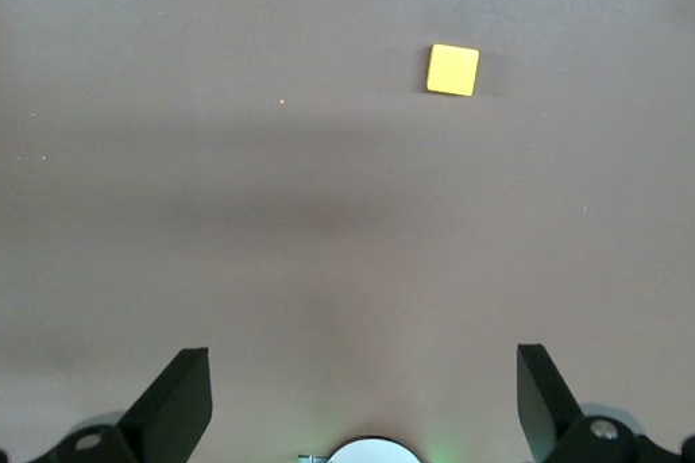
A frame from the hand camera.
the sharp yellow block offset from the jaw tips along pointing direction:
42 centimetres
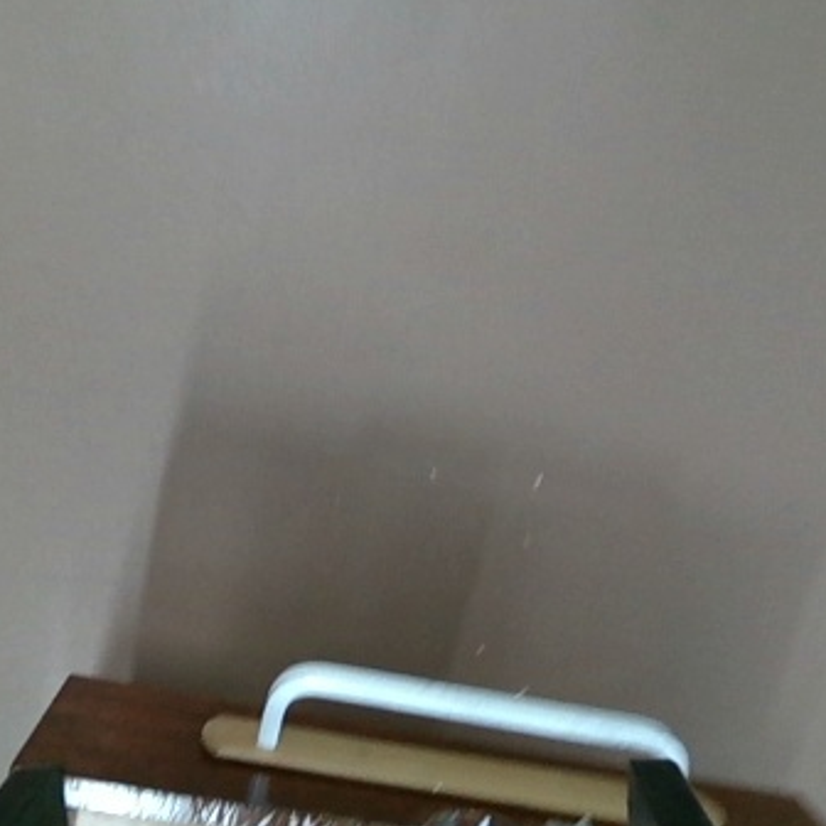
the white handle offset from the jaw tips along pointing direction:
18 centimetres
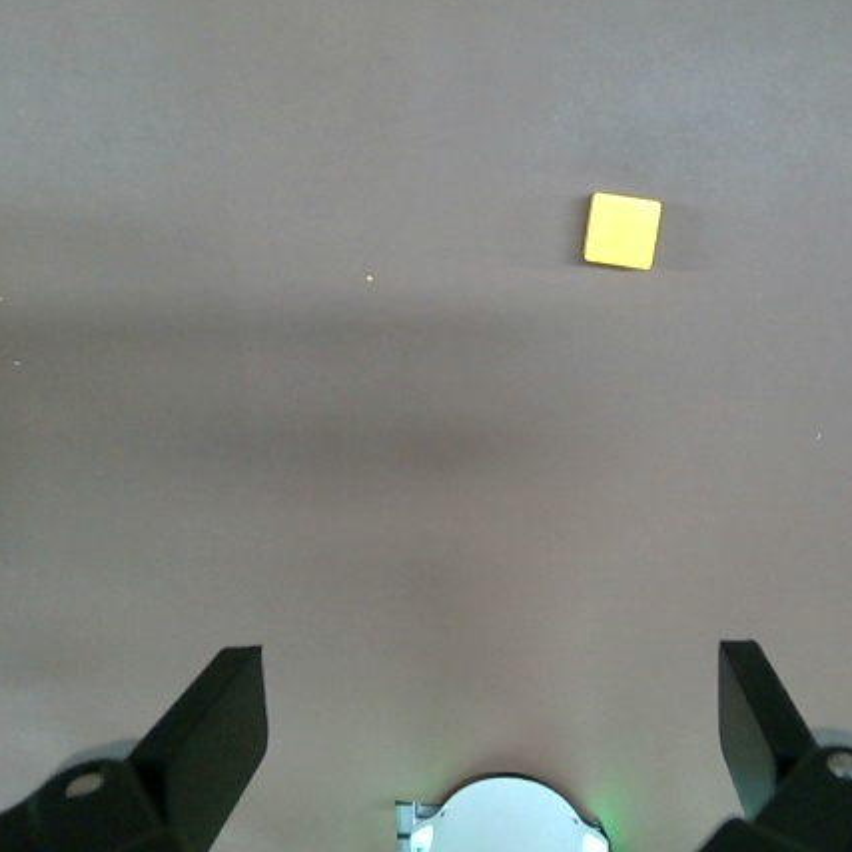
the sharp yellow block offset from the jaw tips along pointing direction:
41 centimetres
